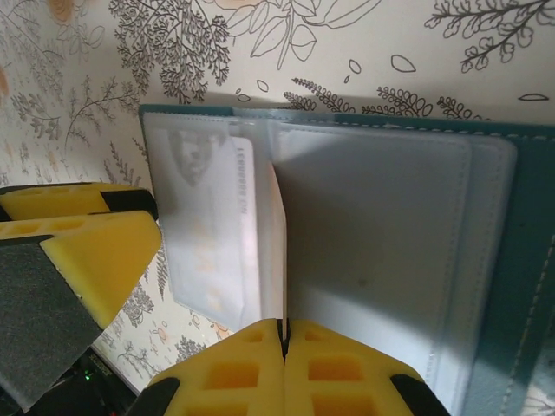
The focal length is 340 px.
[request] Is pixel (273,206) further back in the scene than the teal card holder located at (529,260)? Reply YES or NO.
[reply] YES
